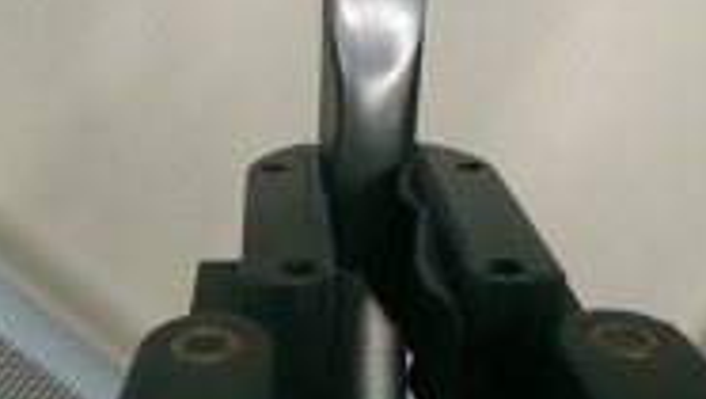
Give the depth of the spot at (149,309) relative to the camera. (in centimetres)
16.8
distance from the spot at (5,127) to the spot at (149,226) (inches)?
1.4
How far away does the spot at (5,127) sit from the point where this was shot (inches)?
6.4
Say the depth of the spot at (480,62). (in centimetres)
19.0
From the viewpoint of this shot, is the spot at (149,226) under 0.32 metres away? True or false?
True
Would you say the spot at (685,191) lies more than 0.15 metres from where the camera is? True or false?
True
